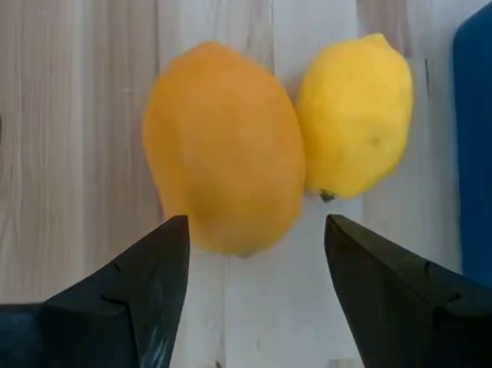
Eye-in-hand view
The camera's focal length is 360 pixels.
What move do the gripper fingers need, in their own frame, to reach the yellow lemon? I'd say 0.037 m right, 0.030 m up and 0.034 m forward.
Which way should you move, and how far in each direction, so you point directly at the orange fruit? Needs 0.011 m left and 0.023 m up to point at the orange fruit.
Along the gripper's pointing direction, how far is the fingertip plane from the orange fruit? Around 0.016 m forward.
